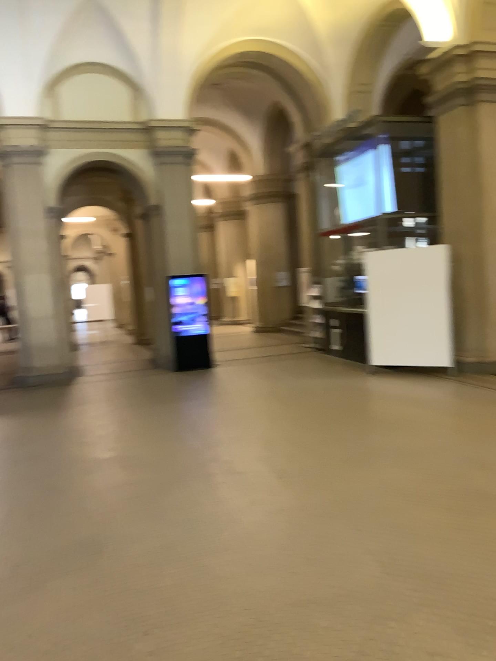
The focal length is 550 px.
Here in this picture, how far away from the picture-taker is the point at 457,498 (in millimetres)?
3781

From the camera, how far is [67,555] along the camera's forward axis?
3369mm

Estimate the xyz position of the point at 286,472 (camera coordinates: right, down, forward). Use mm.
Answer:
(320, 1201, 4449)

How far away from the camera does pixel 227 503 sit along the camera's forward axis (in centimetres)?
394

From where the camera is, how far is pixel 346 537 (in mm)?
3322

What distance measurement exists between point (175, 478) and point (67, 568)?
1.40 m

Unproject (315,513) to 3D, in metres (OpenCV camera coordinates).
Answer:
(0.45, 1.27, 3.67)

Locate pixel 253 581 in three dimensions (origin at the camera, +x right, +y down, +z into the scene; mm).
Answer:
(33, 1358, 2914)

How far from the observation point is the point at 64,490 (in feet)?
14.5

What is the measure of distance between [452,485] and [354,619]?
5.83 feet

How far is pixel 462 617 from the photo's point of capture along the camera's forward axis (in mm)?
2502

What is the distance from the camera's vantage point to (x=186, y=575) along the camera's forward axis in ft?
9.89

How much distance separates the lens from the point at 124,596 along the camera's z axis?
287 cm

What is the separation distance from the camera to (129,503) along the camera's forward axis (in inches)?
161
